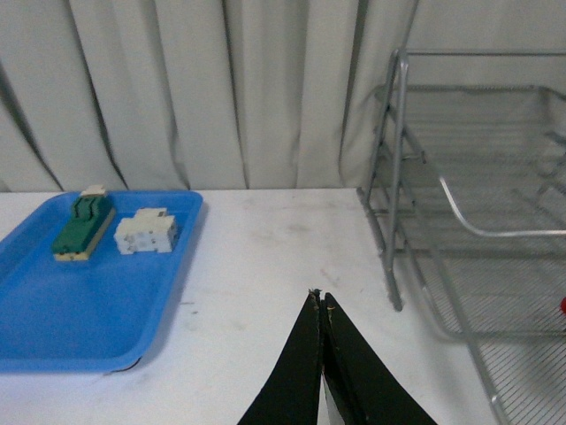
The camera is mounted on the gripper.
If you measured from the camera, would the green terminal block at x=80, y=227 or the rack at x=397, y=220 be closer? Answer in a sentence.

Of the green terminal block at x=80, y=227 and the rack at x=397, y=220, the lower depth value goes to the rack.

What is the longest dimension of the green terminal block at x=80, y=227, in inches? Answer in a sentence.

Along its longest axis, the green terminal block at x=80, y=227 measures 4.9in.

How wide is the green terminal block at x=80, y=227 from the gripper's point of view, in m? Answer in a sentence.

Width-wise, the green terminal block at x=80, y=227 comes in at 0.055m.

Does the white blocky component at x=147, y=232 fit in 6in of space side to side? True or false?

True.

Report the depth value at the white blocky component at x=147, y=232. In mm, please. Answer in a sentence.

Looking through the camera, the white blocky component at x=147, y=232 is about 493mm away.

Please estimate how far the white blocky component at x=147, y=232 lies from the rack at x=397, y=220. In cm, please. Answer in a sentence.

A straight line from the white blocky component at x=147, y=232 to the rack at x=397, y=220 would be 33.7cm long.

